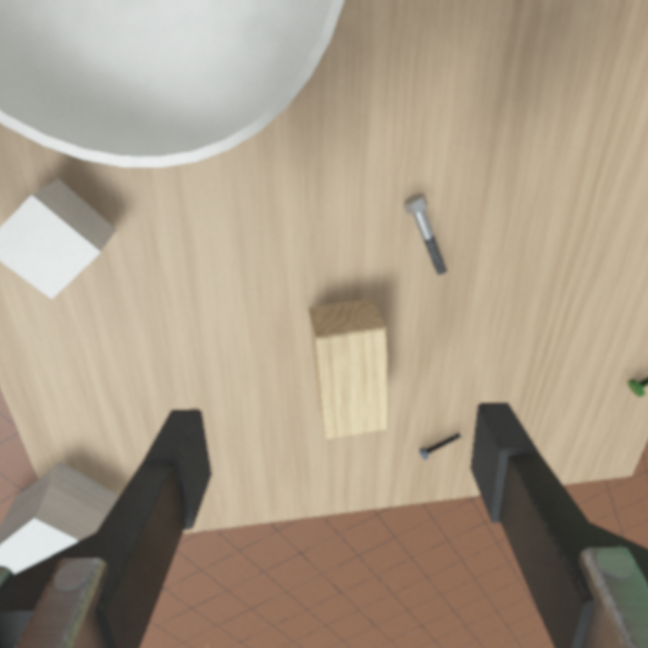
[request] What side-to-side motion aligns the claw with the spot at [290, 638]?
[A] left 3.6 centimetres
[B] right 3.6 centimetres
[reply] A
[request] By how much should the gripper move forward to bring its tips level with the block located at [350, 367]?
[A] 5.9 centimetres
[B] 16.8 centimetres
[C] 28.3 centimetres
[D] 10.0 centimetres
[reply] D
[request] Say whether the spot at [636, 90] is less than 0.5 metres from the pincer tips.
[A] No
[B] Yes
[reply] B
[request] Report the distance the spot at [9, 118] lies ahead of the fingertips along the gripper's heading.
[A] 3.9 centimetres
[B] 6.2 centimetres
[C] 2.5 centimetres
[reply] B
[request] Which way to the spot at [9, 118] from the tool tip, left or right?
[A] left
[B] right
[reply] A
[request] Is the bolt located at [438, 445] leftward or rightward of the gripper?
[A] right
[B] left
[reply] A
